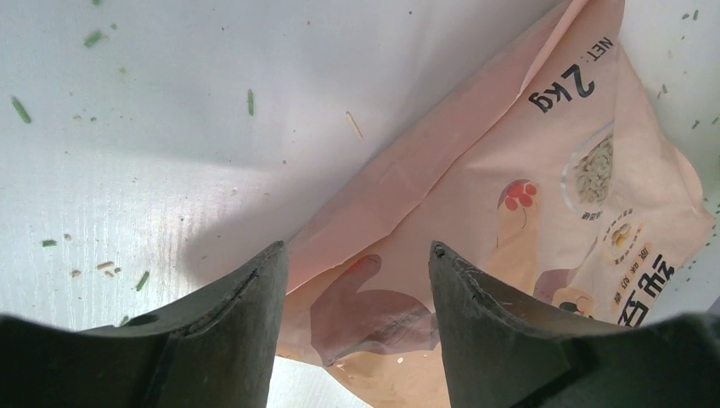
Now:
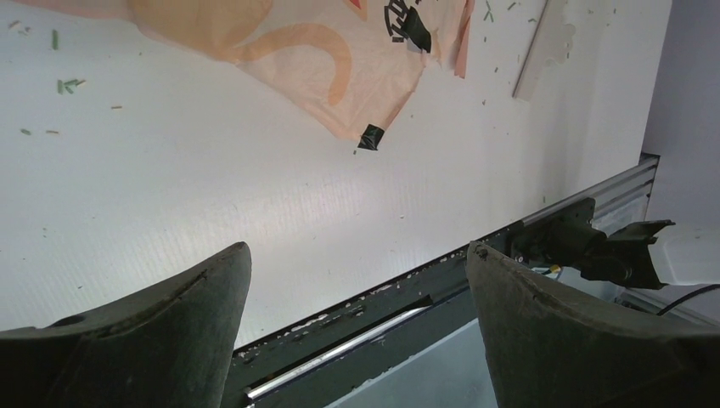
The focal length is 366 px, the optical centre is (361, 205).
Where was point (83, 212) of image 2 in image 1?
out of view
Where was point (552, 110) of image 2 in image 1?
hidden
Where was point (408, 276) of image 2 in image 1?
out of view
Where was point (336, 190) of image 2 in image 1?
out of view
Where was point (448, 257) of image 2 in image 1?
out of view
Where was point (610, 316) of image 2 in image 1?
on the gripper
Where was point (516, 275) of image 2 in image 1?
on the gripper
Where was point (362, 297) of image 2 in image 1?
out of view
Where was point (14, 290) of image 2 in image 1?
out of view
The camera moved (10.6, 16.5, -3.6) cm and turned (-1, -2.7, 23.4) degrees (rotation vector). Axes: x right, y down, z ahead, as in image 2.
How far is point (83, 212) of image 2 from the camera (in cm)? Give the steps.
Same point in image 1: out of view, so can't triangulate
Depth ≈ 24.3 cm
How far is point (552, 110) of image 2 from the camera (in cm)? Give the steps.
Same point in image 1: hidden, so can't triangulate
Depth ≈ 47.0 cm
